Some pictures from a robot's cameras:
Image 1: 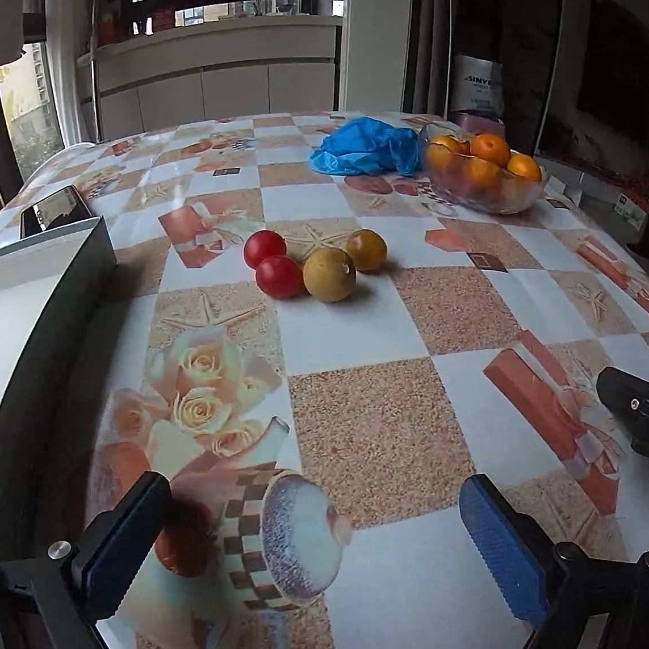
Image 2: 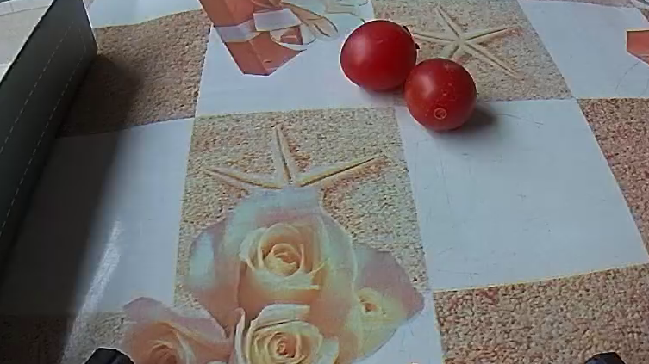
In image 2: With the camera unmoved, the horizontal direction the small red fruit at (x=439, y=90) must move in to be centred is left.
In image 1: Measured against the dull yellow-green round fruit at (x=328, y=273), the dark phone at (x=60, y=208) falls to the left in the image.
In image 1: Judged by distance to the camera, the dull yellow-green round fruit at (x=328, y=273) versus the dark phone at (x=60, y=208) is closer.
